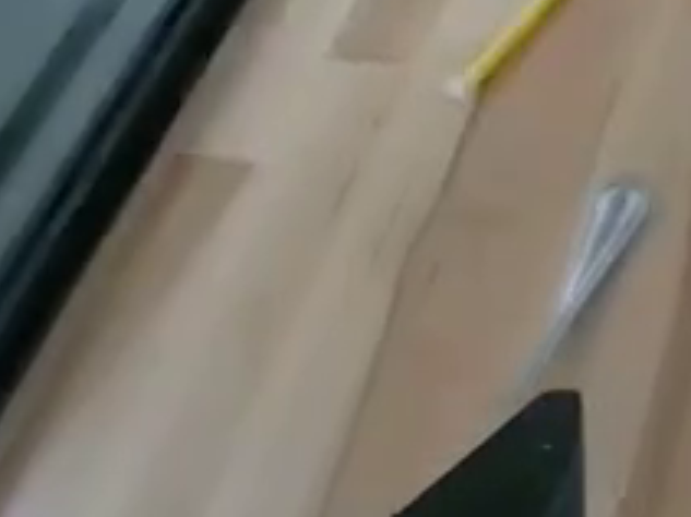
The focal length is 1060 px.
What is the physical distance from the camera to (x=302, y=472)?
1.175 feet

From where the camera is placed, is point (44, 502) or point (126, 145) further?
point (126, 145)

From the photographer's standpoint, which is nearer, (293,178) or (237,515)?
(237,515)

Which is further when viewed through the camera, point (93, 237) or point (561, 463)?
point (93, 237)

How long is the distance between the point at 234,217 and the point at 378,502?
137mm

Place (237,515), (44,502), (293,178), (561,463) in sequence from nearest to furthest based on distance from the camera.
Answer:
1. (561,463)
2. (237,515)
3. (44,502)
4. (293,178)

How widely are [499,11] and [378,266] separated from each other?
0.125 meters

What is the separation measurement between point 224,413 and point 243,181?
100 millimetres

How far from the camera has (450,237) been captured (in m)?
0.385

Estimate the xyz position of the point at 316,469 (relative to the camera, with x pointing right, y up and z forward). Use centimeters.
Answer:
(-0.8, -6.8, 35.7)

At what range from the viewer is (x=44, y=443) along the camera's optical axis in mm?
407

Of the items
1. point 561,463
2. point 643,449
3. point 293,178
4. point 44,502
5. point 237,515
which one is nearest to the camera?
point 561,463

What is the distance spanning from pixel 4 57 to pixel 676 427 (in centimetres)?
190.3

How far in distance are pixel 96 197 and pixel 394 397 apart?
0.516 feet

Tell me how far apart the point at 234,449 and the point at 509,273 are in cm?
10.8

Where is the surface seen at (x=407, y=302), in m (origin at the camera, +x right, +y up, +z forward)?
(0.023, -0.015, 0.378)

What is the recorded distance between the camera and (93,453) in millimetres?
396

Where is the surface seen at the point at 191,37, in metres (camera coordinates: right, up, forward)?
(-0.061, 0.093, 0.480)

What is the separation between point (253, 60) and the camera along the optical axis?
47.5cm

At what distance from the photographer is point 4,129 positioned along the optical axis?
6.368ft

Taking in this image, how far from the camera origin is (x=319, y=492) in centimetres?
35.2

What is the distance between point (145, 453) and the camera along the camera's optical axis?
387 millimetres

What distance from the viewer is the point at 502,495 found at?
8.0cm
